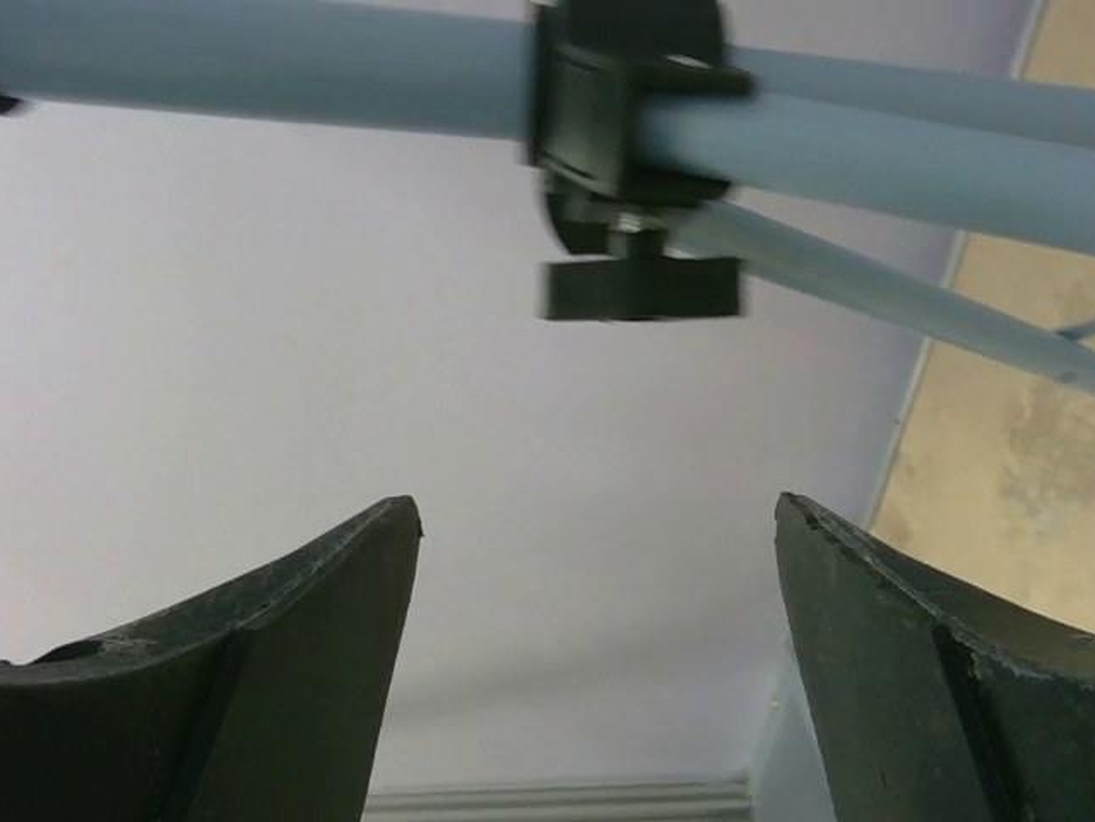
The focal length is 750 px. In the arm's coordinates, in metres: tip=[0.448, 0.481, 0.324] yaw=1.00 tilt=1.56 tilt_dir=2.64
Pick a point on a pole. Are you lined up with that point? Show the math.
Pole: at (988, 172)
Going straight down, the gripper lands: right of the image
Error right in the image ≈ 0.083 m (measured in the arm's xy plane; from this camera angle, the point appears left of the landing spot)
Error up in the image ≈ 0.014 m
Image right, in the arm's axes = (cos(yaw), sin(yaw)) = (cos(1.00), sin(1.00)) = (0.540, 0.841)
Image up, in the arm's axes = (-sin(yaw), cos(yaw)) = (-0.841, 0.540)
Move = error right * image right + error up * image up = 0.083 * (0.540, 0.841) + 0.014 * (-0.841, 0.540) = (0.033, 0.077) m
Target = tip + move = (0.448, 0.481) + (0.033, 0.077) = (0.481, 0.558) m
Distance to move = sqrt(0.033^2 + 0.077^2) = 0.084 m
Lined up (within 0.02 m)? 0.084 >= 0.02, so no
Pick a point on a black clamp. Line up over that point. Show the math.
Black clamp: at (630, 103)
Going straight down, the gripper lands: right of the image
Error right in the image ≈ 0.081 m (measured in the arm's xy plane; from this camera angle, the point appears left of the landing spot)
Error up in the image ≈ 0.021 m
Image right, in the arm's axes = (cos(yaw), sin(yaw)) = (cos(1.00), sin(1.00)) = (0.540, 0.841)
Image up, in the arm's axes = (-sin(yaw), cos(yaw)) = (-0.841, 0.540)
Move = error right * image right + error up * image up = 0.081 * (0.540, 0.841) + 0.021 * (-0.841, 0.540) = (0.026, 0.079) m
Target = tip + move = (0.448, 0.481) + (0.026, 0.079) = (0.474, 0.560) m
Distance to move = sqrt(0.026^2 + 0.079^2) = 0.083 m
Lined up before moving (within 0.02 m)? 0.083 >= 0.02, so no
